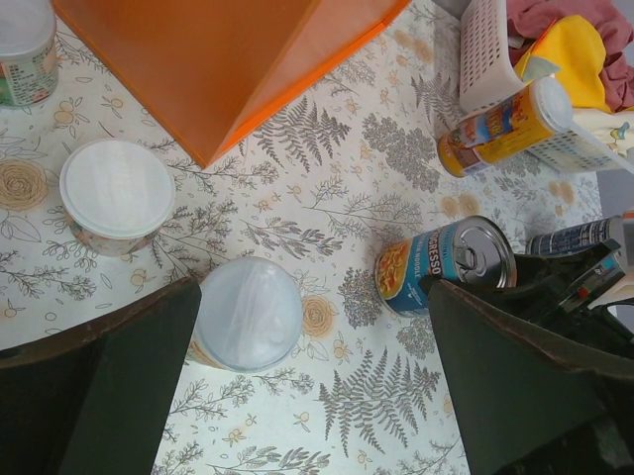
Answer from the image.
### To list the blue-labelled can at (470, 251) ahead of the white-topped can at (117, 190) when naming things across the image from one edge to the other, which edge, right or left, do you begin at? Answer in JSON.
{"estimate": "right"}

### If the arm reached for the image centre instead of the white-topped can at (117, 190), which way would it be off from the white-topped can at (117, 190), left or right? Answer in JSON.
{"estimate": "right"}

